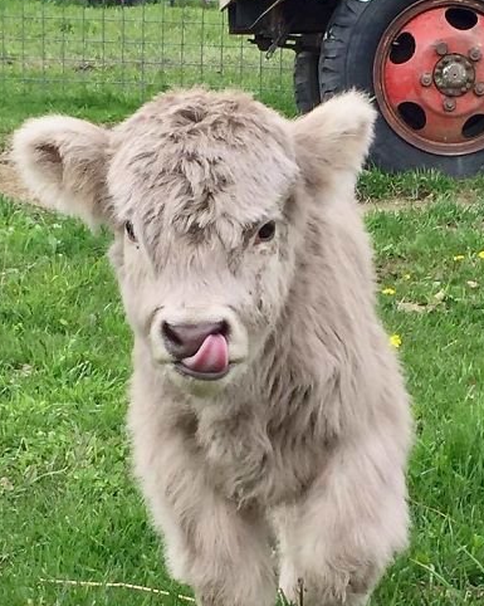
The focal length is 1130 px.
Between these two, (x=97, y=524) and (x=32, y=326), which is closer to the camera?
(x=97, y=524)

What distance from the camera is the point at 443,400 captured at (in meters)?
3.95

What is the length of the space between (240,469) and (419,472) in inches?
42.3

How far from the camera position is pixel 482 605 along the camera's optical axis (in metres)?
2.74

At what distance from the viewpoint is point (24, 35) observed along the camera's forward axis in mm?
12613

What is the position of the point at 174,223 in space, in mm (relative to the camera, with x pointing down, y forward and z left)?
(-151, 2183, 128)

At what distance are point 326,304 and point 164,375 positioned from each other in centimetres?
43

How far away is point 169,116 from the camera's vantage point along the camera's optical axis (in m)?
2.38

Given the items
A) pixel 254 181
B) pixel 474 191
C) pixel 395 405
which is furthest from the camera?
pixel 474 191

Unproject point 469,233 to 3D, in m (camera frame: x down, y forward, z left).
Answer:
(-0.37, 6.03, -1.22)

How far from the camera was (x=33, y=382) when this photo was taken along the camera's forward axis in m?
4.46

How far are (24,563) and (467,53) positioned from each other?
500 centimetres

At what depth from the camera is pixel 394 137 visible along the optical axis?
7178 millimetres

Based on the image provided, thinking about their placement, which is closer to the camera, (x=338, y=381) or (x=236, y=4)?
(x=338, y=381)

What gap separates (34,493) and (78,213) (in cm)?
128

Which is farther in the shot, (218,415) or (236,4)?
(236,4)

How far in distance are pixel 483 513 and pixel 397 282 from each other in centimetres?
240

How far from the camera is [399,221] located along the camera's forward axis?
6305 millimetres

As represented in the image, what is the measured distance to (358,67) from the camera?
279 inches

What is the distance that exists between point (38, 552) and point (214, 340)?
134 cm

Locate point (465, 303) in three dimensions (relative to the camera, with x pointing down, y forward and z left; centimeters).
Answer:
(0, 508, -101)

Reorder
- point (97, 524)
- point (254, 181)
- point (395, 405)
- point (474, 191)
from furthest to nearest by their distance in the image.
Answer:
point (474, 191) → point (97, 524) → point (395, 405) → point (254, 181)

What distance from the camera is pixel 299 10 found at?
7957 millimetres
